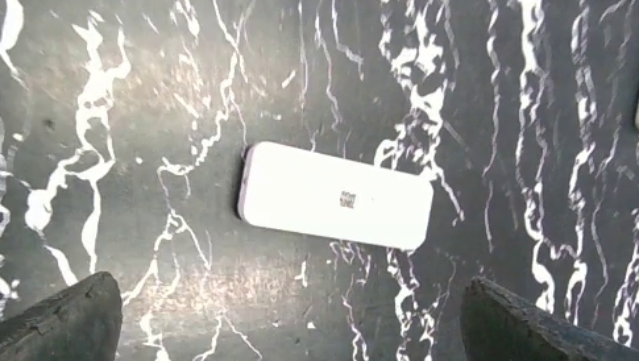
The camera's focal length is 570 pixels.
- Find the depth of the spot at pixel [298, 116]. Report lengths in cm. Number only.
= 35.8
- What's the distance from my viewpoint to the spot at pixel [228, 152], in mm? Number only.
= 338
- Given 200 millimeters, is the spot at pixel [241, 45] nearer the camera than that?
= no
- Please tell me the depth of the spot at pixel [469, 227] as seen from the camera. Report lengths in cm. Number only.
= 42.7
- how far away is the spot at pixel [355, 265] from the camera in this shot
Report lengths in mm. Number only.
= 381
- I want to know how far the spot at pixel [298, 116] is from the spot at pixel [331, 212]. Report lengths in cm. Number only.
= 6.3
